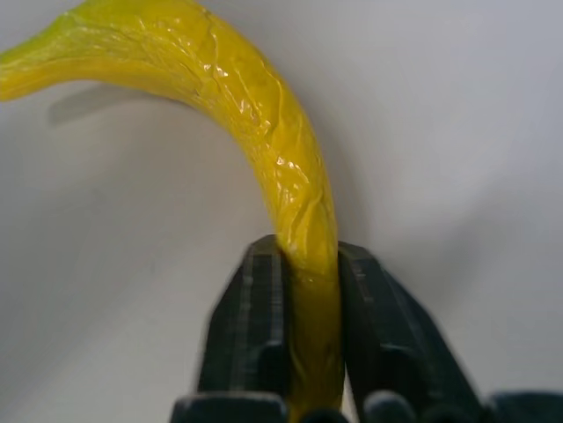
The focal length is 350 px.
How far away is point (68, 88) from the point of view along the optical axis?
12.3 centimetres

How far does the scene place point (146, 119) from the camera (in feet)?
0.390

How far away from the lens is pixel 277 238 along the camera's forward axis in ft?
0.290

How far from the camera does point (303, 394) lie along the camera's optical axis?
0.074 m

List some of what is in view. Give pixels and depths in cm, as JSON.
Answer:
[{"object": "banana", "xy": [264, 132], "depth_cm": 8.1}]

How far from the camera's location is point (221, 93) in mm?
84

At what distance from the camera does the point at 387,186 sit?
4.30 inches

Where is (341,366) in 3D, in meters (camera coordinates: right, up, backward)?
(0.014, -0.034, -0.076)

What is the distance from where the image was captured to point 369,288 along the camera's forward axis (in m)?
0.069

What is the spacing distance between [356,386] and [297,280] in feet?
0.078

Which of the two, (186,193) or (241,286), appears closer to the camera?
(241,286)

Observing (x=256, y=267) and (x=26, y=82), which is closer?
(x=256, y=267)

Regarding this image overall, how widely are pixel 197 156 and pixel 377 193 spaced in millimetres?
59

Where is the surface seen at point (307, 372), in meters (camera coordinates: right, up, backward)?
(0.006, -0.035, -0.075)

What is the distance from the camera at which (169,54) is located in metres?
0.086

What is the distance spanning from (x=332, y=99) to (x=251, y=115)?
0.043 meters

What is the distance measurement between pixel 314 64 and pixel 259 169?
5.3 centimetres
